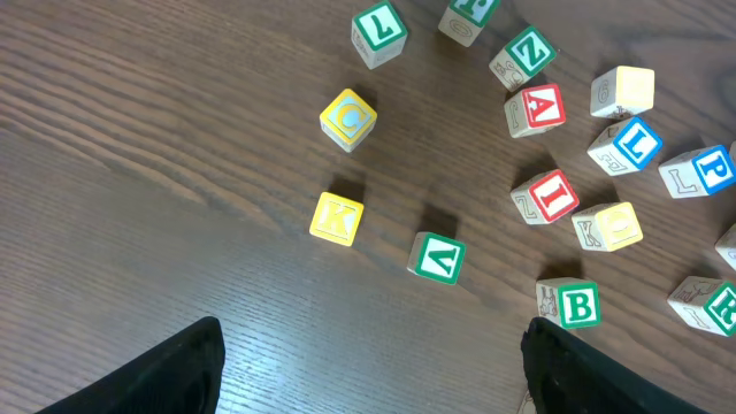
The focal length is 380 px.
teleop here, will the yellow-faced cube @ 349,116 fit between the pads at 6 cm open? -> yes
Report the depth value at the yellow-faced cube @ 349,116. A rough figure will do. -> 26 cm
